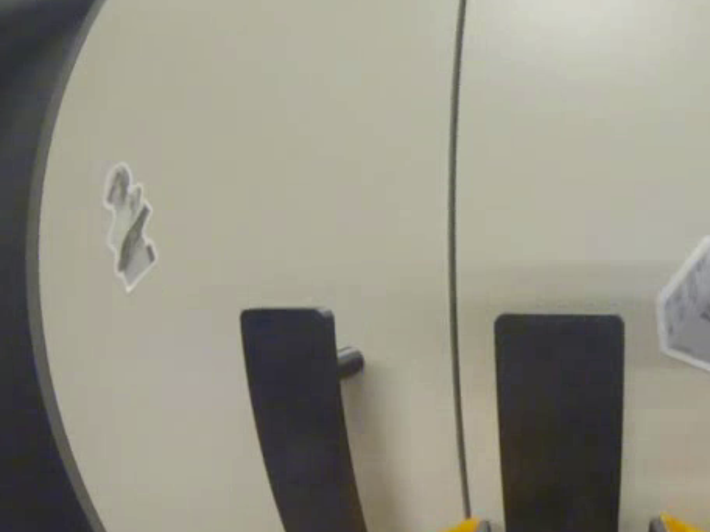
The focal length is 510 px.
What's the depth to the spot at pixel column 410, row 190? 14.6 centimetres
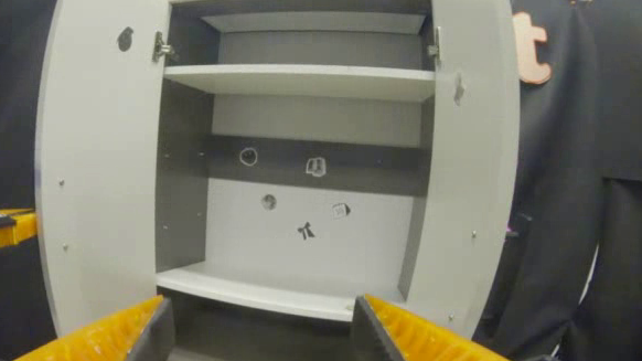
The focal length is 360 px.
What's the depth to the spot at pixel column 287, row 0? 28.9 centimetres
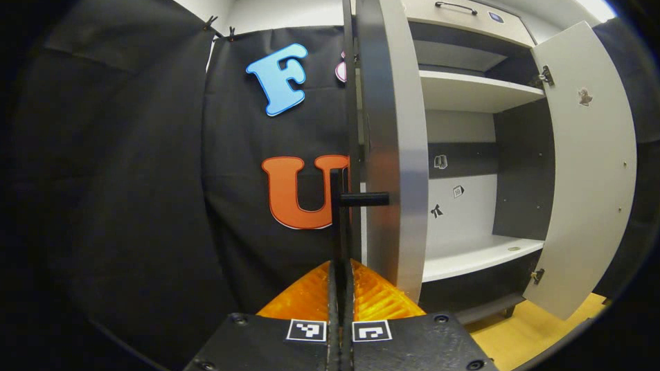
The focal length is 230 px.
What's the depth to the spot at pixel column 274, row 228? 77.0 centimetres
